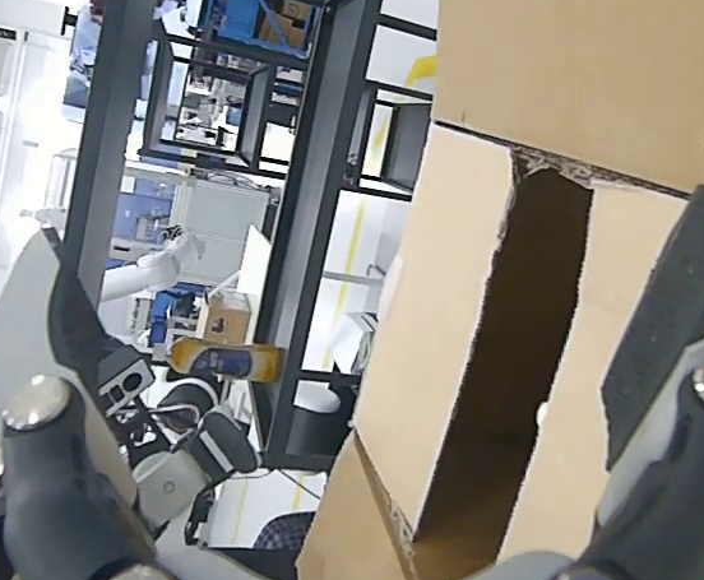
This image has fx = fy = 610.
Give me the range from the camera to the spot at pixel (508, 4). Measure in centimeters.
27.9cm
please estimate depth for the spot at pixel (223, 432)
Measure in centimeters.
52.3cm
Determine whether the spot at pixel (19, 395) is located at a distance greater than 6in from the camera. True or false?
False
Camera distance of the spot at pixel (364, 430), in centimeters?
45.5cm
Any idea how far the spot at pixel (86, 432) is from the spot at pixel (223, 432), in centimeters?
45.6cm
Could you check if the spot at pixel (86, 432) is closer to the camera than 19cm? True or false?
True
